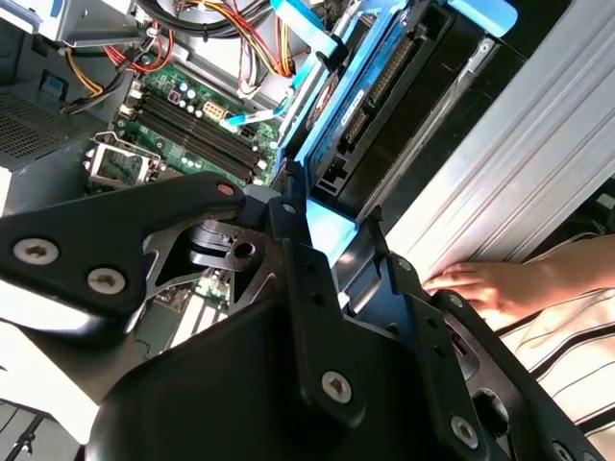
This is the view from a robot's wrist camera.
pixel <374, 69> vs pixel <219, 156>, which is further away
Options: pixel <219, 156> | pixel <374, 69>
pixel <219, 156>
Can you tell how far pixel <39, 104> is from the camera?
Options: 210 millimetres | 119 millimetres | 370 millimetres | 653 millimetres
370 millimetres
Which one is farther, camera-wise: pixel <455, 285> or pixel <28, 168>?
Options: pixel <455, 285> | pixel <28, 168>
pixel <455, 285>
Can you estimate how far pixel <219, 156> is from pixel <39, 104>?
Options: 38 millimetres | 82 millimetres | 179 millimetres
179 millimetres
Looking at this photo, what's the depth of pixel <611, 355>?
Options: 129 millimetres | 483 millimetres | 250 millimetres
483 millimetres
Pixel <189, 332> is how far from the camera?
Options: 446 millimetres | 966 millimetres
446 millimetres
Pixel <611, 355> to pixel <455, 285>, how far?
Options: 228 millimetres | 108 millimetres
228 millimetres
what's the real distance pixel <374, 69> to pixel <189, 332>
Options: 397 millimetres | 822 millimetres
397 millimetres
